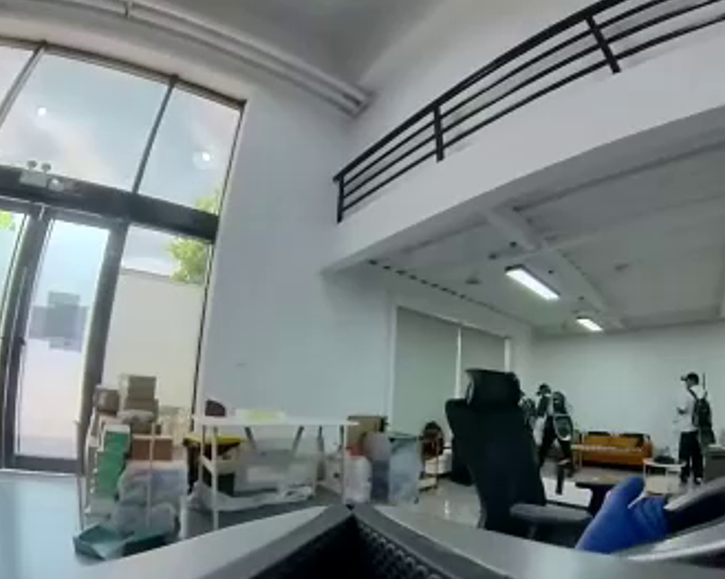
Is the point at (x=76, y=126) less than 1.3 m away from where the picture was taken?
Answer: no
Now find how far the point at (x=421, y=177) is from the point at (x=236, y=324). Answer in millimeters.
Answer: 2212 mm
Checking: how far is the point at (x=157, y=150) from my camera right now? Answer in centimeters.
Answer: 324.7 cm
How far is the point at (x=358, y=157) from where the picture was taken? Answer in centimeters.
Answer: 416.1 cm
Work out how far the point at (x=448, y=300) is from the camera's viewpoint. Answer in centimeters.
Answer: 535.0 cm
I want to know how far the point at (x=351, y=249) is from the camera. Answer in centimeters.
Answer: 346.7 cm
